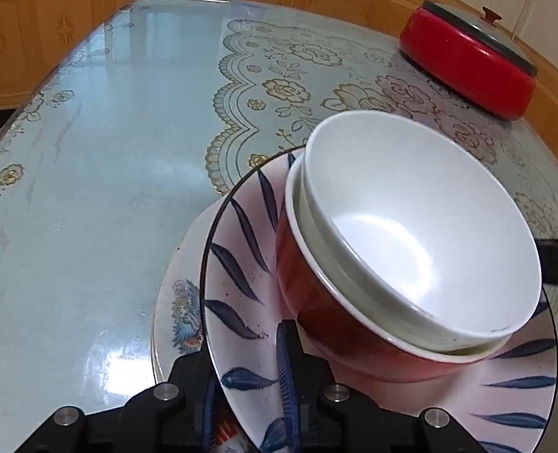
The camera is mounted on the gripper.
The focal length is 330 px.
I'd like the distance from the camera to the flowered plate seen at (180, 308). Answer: 12cm.
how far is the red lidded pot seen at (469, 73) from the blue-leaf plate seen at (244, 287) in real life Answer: 58cm.
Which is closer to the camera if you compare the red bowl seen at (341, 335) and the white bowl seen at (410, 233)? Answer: The red bowl.
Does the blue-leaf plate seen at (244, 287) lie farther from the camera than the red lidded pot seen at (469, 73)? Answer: No.
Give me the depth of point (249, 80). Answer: 34cm.
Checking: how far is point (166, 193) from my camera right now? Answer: 22cm.
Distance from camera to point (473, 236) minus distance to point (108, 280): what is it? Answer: -2cm.
